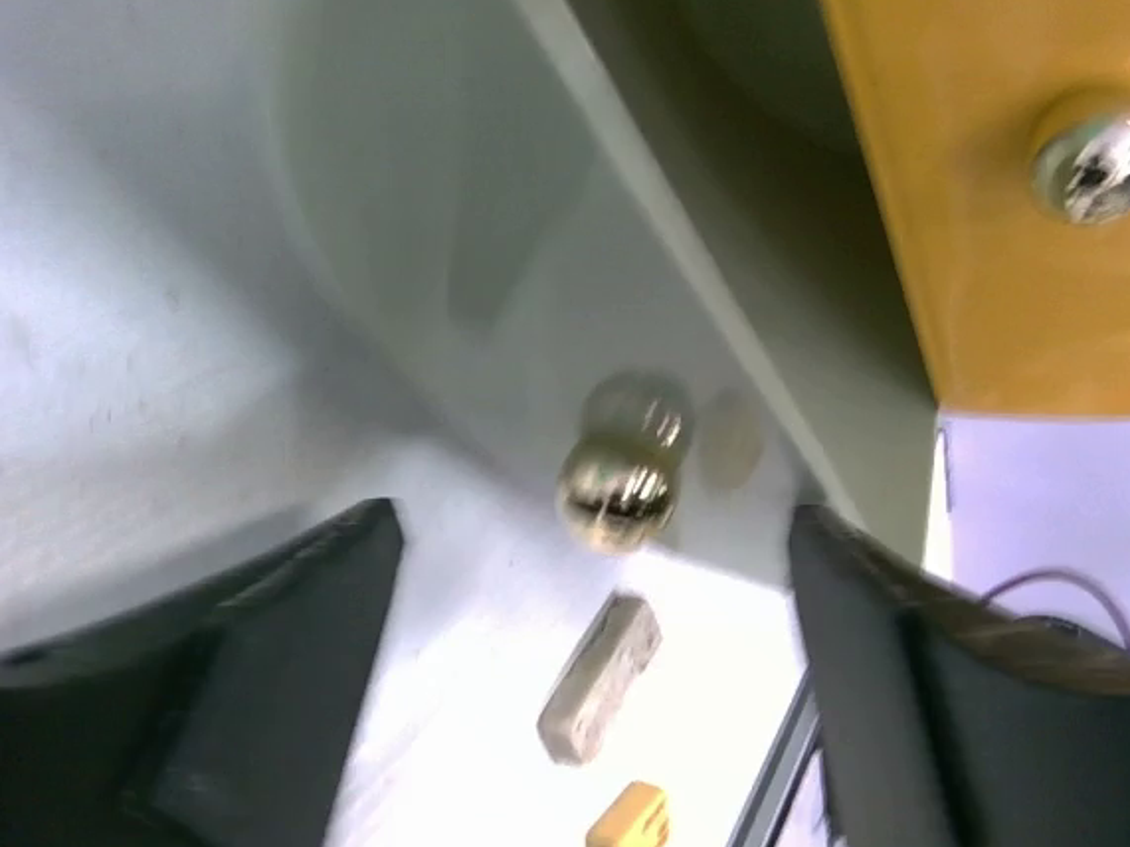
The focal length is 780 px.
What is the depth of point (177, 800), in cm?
7.8
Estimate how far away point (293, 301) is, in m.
0.15
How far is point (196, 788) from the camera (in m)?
0.08
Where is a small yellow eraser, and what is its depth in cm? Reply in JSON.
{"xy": [626, 840], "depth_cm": 24.8}
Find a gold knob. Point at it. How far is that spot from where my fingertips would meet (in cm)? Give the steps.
Where the fingertips would meet: pixel (590, 520), depth ≈ 14.9 cm
Gold knob: pixel (1105, 147), depth ≈ 12.9 cm
Ahead = object depth - fingertip depth = 12.9 - 14.9 = -2.0 cm
Right of the fingertips ≈ 8.7 cm
Down from the fingertips ≈ -6.5 cm
Straight-line distance = √(ahead² + right² + down²) = √((-2.0)² + 8.7² + (-6.5)²) = 11.0 cm
